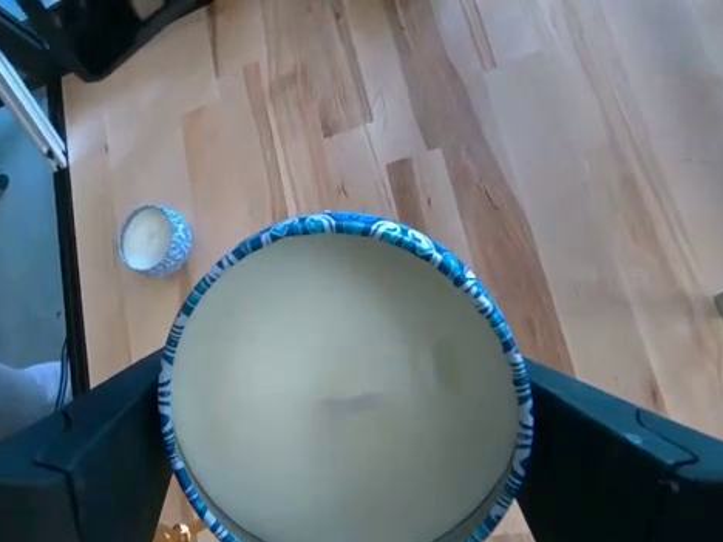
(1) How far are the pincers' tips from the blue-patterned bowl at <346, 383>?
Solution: 0.019 meters
